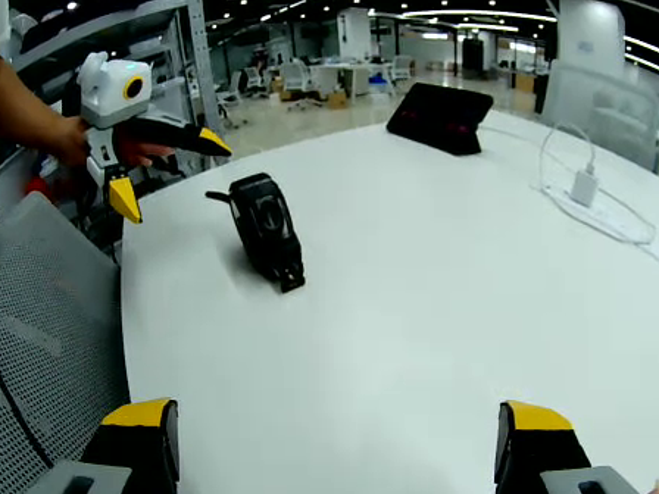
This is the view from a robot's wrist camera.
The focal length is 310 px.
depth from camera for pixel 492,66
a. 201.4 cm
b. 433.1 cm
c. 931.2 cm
b

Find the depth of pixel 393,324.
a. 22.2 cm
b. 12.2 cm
a

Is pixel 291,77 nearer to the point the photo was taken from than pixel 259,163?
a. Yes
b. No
b

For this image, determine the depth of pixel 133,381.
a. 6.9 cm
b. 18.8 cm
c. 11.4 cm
b

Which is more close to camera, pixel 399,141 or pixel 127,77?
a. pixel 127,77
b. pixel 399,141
a

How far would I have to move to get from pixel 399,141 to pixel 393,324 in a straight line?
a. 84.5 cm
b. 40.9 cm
b

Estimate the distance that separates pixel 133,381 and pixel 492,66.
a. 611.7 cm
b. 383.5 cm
a

